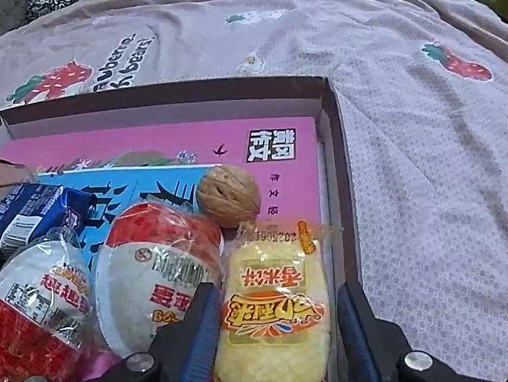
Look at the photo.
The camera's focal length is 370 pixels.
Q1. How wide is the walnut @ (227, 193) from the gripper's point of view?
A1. 3.2 cm

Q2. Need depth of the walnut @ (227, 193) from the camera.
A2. 17.8 cm

